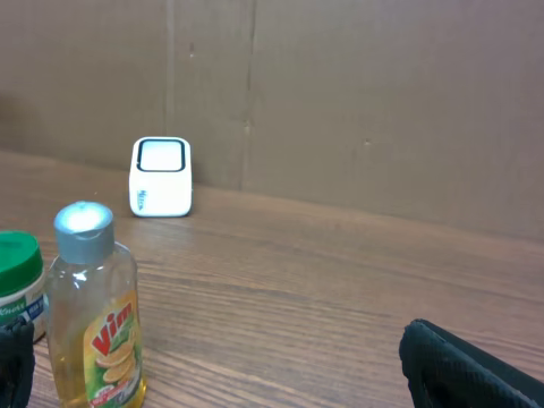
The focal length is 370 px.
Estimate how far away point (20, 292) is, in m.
0.280
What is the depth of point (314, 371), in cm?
31.3
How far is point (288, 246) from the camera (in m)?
0.495
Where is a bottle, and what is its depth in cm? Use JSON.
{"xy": [92, 324], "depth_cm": 21.5}
